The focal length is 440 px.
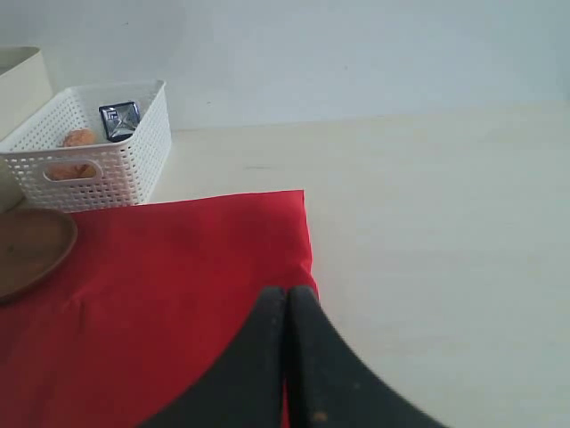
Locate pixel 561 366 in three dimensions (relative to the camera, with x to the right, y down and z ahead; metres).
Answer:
(0.190, 0.116, 0.302)

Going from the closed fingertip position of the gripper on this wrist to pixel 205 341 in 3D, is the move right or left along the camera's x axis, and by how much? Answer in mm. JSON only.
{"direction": "left", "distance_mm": 61}

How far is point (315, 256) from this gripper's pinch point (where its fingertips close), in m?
0.30

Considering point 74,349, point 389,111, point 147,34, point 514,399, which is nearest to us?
point 514,399

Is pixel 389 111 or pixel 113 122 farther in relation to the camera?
pixel 389 111

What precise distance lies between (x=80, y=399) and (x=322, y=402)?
0.966 feet

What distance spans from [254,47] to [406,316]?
17.04 inches

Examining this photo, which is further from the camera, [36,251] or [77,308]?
[36,251]

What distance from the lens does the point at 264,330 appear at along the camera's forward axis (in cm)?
9.1

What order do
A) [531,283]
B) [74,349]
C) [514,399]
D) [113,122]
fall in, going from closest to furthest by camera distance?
1. [514,399]
2. [74,349]
3. [531,283]
4. [113,122]

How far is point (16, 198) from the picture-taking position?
529mm

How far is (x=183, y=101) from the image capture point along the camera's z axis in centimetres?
66.6

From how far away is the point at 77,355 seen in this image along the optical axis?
33.1cm

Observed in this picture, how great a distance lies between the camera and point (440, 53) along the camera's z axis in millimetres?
627

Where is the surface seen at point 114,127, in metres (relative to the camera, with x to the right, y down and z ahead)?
(-0.209, -0.084, 0.546)

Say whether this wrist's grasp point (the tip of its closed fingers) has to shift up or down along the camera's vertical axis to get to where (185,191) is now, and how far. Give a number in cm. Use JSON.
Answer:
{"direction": "up", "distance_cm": 3.9}

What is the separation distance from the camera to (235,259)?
1.315 ft

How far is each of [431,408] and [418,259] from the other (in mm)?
144

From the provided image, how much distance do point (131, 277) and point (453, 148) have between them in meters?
0.42

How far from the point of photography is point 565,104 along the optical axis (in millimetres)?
665

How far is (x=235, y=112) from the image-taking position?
0.68m

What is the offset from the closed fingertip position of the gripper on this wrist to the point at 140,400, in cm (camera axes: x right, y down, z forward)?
(-9.7, 10.3, 17.6)

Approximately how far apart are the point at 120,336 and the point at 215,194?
0.21 m

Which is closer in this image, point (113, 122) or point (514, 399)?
point (514, 399)

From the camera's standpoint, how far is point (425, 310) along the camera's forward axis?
35.0 cm

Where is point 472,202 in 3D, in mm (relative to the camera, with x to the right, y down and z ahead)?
(201, 7, 469)

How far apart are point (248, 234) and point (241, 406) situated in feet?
1.17
